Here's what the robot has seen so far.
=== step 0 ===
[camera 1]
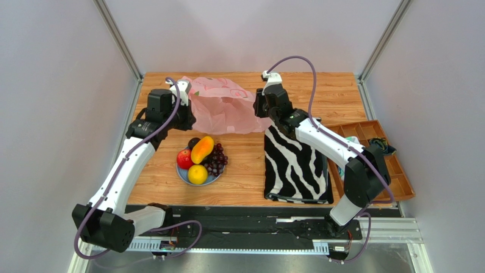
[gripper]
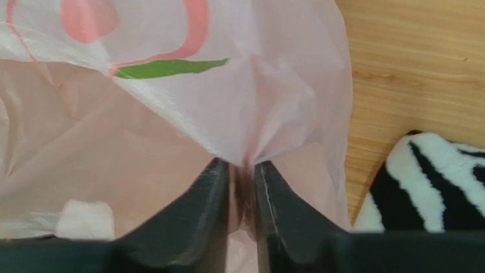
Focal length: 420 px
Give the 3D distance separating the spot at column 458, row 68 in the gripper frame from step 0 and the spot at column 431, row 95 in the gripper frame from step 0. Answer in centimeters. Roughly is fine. Around 3 cm
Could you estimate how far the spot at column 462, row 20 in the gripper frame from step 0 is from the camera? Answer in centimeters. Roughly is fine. Around 33 cm
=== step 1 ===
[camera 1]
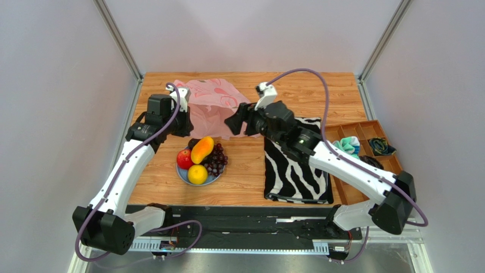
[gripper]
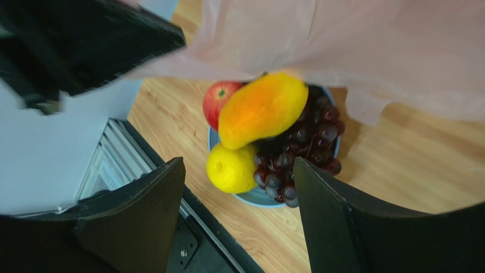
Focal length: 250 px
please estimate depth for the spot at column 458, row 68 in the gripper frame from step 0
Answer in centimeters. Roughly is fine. Around 32 cm
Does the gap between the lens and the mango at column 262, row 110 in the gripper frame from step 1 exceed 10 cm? Yes
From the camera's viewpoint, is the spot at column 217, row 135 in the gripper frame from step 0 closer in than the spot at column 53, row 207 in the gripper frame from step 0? Yes
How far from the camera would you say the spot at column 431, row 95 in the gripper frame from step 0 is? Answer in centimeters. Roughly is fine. Around 33 cm
